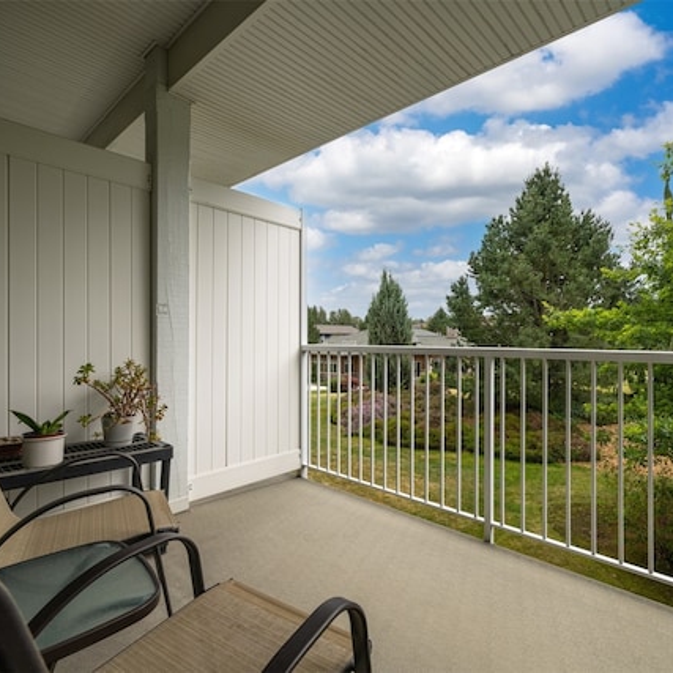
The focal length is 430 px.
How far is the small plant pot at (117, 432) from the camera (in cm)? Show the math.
Edge pixels: (102, 432), (136, 432)
Physical size ≈ 21.0 cm
Size in the image = 136 - 102 = 34 px
Distance = focal length · physical size / size in the image = 430 · 21.0 / 34 = 265.6 cm
